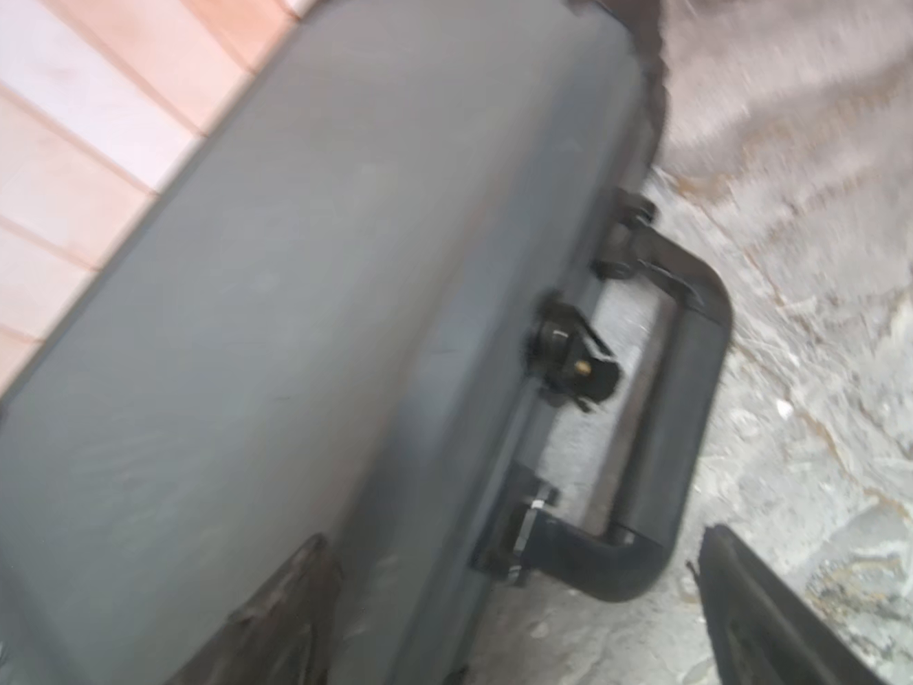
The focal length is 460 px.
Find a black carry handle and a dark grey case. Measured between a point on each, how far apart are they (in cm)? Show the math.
Black carry handle: pixel (610, 565), depth ≈ 16.4 cm
Dark grey case: pixel (243, 494), depth ≈ 13.4 cm
Offset across the image ≈ 11.8 cm
Depth offset = 16.4 − 13.4 = 3.0 cm
Straight-line distance = √(offset across the image² + depth offset²) = √(11.8² + 3.0²) = 12.2 cm
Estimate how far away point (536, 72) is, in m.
0.176
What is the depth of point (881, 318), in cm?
19.3
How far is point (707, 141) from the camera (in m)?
0.259
